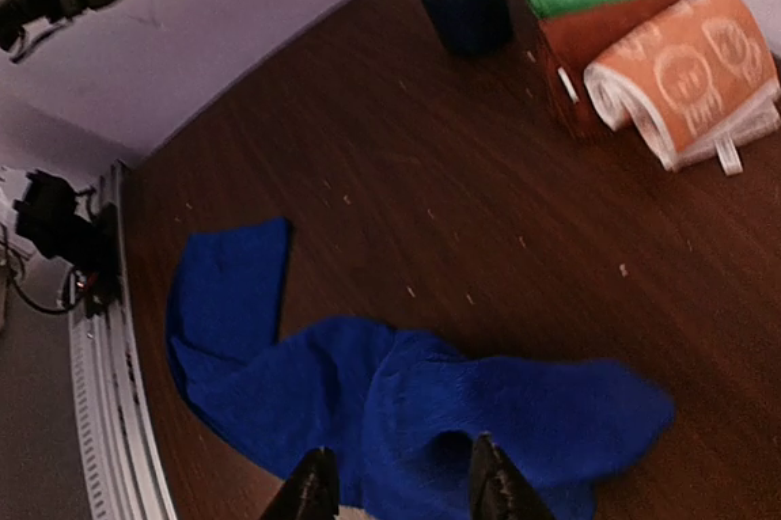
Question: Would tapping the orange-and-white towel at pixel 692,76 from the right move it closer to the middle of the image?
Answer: yes

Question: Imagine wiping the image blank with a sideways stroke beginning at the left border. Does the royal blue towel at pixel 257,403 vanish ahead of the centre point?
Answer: yes

